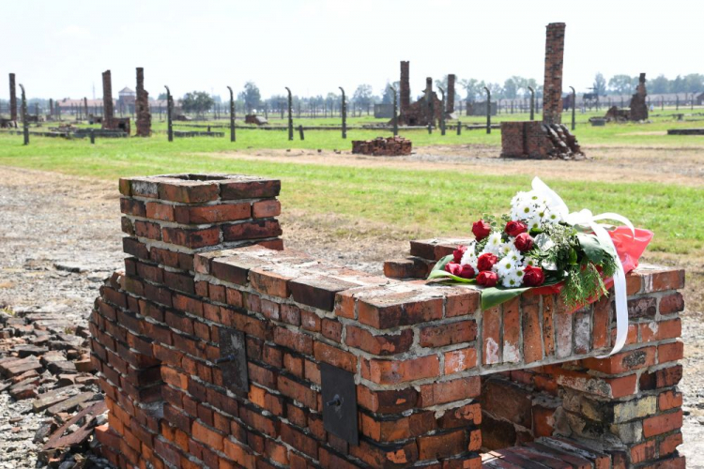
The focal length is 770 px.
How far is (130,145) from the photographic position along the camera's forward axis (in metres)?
32.0

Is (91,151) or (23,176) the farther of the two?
(91,151)

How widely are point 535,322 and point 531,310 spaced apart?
0.17ft

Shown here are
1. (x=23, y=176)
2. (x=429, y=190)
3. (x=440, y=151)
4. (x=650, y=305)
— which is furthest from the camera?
(x=440, y=151)

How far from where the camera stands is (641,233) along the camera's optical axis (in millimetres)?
2869

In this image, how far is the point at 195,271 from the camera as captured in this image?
3.31 metres

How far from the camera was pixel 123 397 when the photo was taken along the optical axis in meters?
4.02

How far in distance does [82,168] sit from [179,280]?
64.9 ft

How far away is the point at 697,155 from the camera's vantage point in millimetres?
22703

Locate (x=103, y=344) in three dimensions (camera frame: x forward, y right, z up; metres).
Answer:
(4.26, -1.37, -0.61)

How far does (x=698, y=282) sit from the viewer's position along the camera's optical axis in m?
7.49

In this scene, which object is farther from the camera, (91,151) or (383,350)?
(91,151)

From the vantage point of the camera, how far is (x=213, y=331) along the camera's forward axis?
3.22 meters

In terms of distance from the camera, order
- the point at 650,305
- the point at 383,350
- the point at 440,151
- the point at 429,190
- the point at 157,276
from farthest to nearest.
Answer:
the point at 440,151, the point at 429,190, the point at 157,276, the point at 650,305, the point at 383,350

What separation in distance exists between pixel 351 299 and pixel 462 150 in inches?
1046

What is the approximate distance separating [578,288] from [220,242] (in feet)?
5.34

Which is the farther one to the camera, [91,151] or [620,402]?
[91,151]

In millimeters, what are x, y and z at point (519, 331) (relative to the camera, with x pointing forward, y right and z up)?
(2582, 560, -325)

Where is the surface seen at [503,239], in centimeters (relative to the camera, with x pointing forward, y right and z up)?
(276, 54, -2)

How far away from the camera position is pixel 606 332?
276 cm

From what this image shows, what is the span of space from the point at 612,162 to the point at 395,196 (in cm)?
1026

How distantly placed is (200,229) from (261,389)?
2.67 ft

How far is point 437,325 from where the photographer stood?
239 cm
